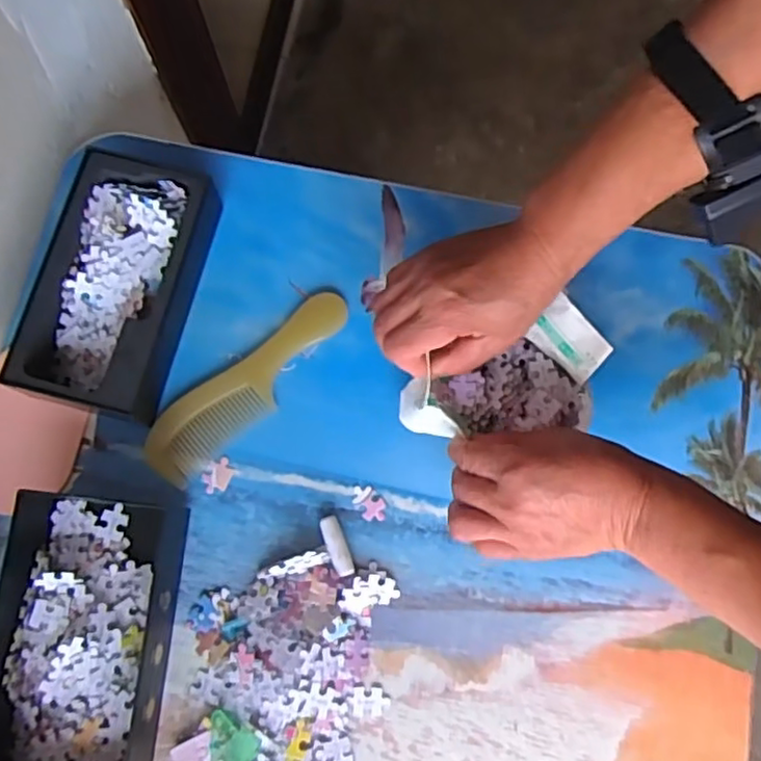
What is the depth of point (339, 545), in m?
0.475
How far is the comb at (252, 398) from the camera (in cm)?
51.5
